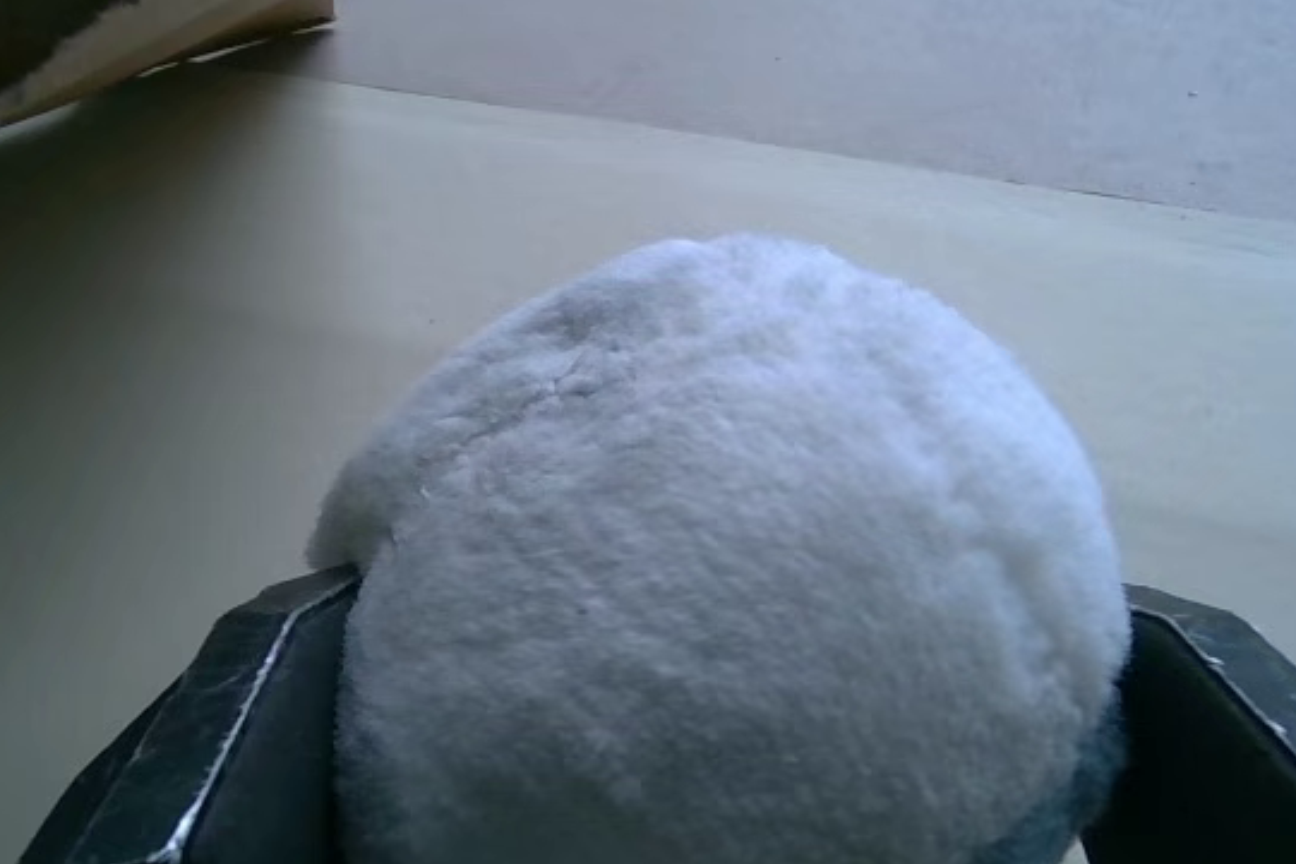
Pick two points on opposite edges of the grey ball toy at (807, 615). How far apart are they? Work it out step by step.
Physical size: about 6.4 cm
Edge pixels: (343, 665), (1121, 582)
Size in the image = sqrt((1121 - 343)^2 + (665 - 582)^2) = 782 px
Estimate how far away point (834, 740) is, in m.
0.064
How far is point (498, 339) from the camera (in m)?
0.089
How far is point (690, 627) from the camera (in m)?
0.065
